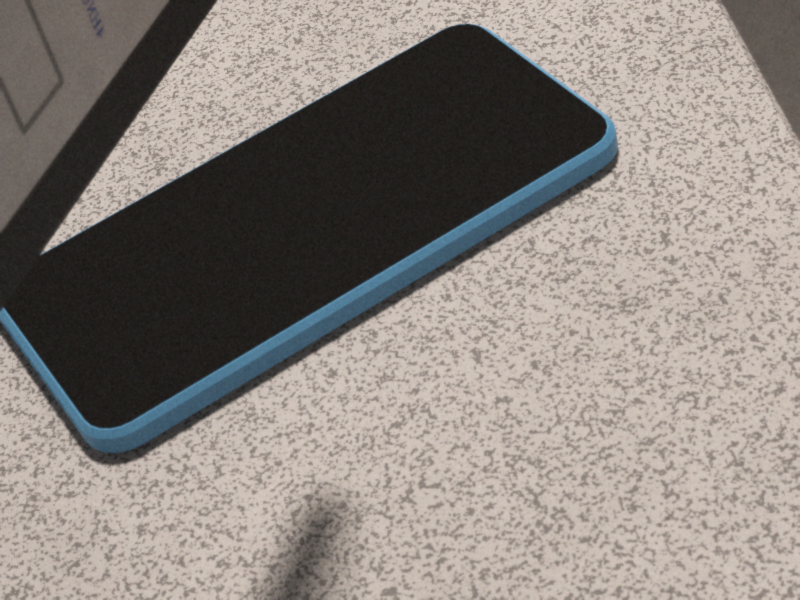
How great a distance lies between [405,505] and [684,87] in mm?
151

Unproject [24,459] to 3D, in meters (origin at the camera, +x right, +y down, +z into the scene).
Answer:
(-0.090, 0.038, 0.431)

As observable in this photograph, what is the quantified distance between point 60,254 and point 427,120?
10.3 cm

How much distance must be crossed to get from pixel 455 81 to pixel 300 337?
3.76 inches

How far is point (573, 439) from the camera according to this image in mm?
398

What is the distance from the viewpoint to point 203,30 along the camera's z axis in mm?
545

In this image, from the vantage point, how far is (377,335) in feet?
1.427

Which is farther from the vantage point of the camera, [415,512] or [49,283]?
[49,283]

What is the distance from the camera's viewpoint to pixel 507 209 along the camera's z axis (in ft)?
1.470

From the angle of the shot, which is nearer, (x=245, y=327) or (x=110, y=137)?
(x=110, y=137)

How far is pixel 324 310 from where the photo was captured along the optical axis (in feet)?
1.424

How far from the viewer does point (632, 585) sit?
367 millimetres

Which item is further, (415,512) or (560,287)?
(560,287)

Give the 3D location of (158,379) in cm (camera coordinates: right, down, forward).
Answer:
(-5.8, 1.9, 42.8)

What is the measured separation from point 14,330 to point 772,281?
0.618 feet

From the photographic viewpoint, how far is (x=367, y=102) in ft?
1.602

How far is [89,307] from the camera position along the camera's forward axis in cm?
45.2

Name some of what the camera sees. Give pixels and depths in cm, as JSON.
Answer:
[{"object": "phone", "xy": [298, 231], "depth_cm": 45.6}]
